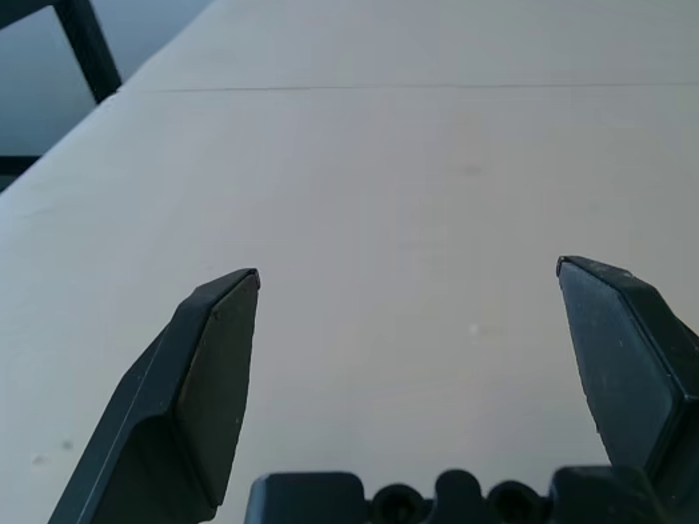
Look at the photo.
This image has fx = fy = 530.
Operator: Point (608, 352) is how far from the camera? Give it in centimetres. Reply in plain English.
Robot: The depth is 9.3 cm.
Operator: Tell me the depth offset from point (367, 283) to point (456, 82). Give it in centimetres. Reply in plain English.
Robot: Something like 15.0 cm.
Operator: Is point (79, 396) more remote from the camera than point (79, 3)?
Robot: no
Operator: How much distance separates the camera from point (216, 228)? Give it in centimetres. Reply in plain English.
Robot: That's 26.4 cm.
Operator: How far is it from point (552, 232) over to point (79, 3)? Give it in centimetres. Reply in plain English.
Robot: That's roughly 102.4 cm.
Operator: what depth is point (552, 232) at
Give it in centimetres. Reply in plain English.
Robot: 24.9 cm from the camera.
